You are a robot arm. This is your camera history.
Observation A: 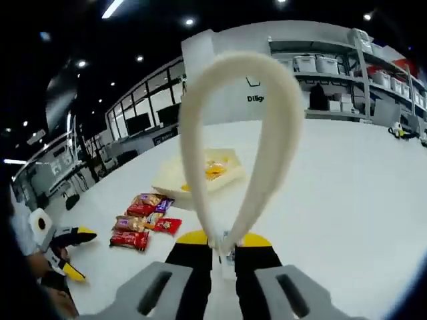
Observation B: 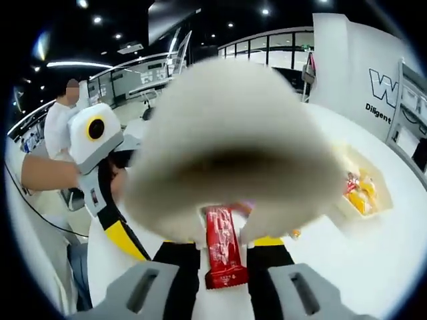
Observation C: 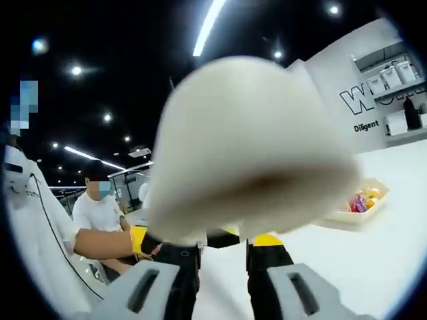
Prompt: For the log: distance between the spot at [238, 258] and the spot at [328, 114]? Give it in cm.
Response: Roughly 283.7 centimeters.

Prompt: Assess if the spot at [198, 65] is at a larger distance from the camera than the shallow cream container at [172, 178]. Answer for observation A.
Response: Yep.

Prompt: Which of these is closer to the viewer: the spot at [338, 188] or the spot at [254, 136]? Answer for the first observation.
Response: Looks like the spot at [338, 188].

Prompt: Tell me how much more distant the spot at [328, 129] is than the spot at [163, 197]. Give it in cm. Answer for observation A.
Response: Approximately 25.6 centimeters.

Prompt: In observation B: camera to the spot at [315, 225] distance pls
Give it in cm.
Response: Roughly 13.3 centimeters.

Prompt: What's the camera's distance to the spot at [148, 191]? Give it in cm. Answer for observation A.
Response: About 32.1 centimeters from the camera.

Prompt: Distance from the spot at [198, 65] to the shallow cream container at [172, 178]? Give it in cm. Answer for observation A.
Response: roughly 264.8 centimeters

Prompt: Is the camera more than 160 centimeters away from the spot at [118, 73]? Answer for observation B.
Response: Yep.

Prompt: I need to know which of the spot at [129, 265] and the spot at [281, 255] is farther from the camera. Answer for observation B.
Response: Looks like the spot at [129, 265].

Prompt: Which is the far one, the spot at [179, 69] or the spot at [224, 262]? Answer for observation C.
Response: The spot at [179, 69] lies farther out.

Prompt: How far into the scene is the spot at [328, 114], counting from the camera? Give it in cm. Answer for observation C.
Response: 192.1 centimeters or so.

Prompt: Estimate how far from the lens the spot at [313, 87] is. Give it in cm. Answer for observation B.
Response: Roughly 179.3 centimeters from the viewpoint.

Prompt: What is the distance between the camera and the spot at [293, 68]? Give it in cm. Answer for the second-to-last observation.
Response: I'd estimate 247.1 centimeters.

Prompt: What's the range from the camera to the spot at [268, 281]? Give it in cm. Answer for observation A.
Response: 4.7 centimeters or so.

